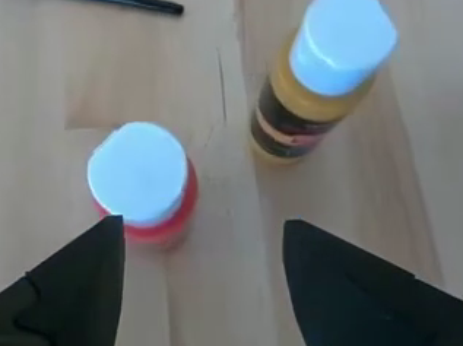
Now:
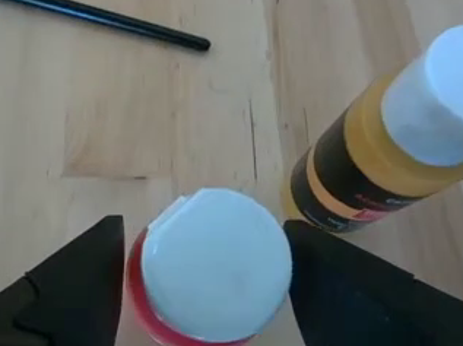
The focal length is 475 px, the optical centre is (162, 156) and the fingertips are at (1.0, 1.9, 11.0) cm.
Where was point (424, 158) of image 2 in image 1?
[324, 91]
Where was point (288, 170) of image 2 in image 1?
[250, 112]
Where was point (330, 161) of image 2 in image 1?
[266, 101]
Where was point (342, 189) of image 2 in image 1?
[278, 121]
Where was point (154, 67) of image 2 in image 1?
[136, 32]
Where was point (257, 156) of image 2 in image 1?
[226, 103]
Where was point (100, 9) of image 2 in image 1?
out of view
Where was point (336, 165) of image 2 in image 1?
[270, 104]
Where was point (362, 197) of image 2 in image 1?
[291, 126]
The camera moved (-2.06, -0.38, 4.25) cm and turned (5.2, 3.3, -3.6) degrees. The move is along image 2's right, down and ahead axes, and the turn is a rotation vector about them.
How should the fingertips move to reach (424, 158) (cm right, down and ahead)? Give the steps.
Match in image 1: (324, 91)
Lens distortion: small
Without the rotation = (324, 91) rotated by (-5.2, -3.3, 3.6) degrees = (295, 144)
Parallax in x = 295 - 424 = -129 px
Pixels from centre = 295 - 162 = 133 px
Depth = (focal length * move right - pixels from centre * move ahead) / parallax = (475 * (-2.06) - 133 * 4.25) / (-129) = (-978.5 - 565.25) / (-129) = -1543.75 / (-129) = 12.0 cm
Right of the camera = (x - centre x) * depth / focal length = (424 - 162) * 12.0 / 475 = 6.6 cm
Down from the camera = (y - centre y) * depth / focal length = (158 - 156) * 12.0 / 475 = 0.1 cm
Offset = (right, down, depth) - fingertips = (6.6, 0.1, 12.0) - (1.0, 1.9, 11.0) = (5.6, -1.8, 1.0) cm
If I closed now, would that point be between the fingertips? no
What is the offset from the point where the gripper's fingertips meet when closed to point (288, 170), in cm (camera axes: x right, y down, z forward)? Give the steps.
Match in image 1: (250, 112)
Lens distortion: small
Without the rotation = (250, 112) rotated by (-5.2, -3.3, 3.6) degrees = (223, 160)
Parallax in x = 223 - 288 = -65 px
Pixels from centre = 223 - 162 = 61 px
Depth = (focal length * move right - pixels from centre * move ahead) / parallax = (475 * (-2.06) - 61 * 4.25) / (-65) = (-978.5 - 259.25) / (-65) = -1237.75 / (-65) = 19.0 cm
Right of the camera = (x - centre x) * depth / focal length = (288 - 162) * 19.0 / 475 = 5.0 cm
Down from the camera = (y - centre y) * depth / focal length = (170 - 156) * 19.0 / 475 = 0.6 cm
Offset = (right, down, depth) - fingertips = (5.0, 0.6, 19.0) - (1.0, 1.9, 11.0) = (4.0, -1.3, 8.0) cm
If I closed now, would that point be between the fingertips? no
